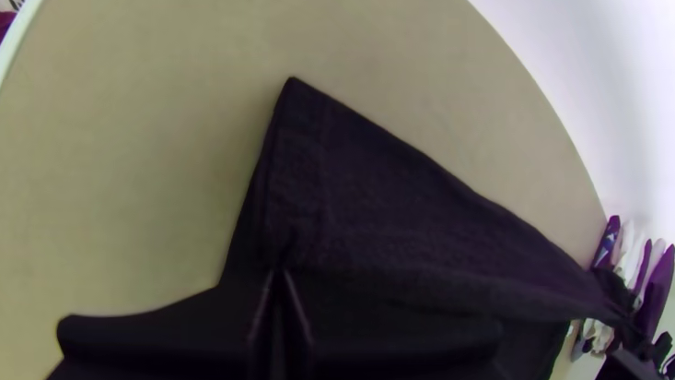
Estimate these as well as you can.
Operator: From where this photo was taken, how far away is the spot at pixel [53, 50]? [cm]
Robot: 12.3 centimeters
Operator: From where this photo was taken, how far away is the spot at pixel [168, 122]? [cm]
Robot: 16.4 centimeters
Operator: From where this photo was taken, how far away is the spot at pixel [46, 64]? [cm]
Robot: 12.2 centimeters
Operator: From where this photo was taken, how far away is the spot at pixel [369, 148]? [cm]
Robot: 22.1 centimeters
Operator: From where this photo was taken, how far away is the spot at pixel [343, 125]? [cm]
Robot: 21.1 centimeters
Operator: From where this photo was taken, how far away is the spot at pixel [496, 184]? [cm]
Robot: 29.7 centimeters
